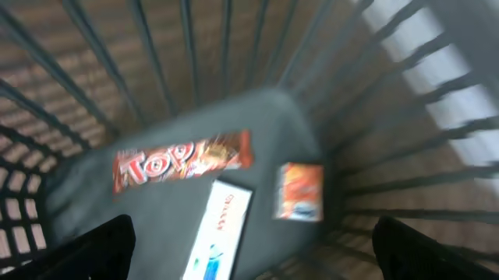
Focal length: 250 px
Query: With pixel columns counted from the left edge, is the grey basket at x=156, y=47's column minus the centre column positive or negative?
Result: negative
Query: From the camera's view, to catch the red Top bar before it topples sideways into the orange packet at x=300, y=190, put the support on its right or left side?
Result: right
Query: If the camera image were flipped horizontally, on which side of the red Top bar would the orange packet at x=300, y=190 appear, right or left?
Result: left
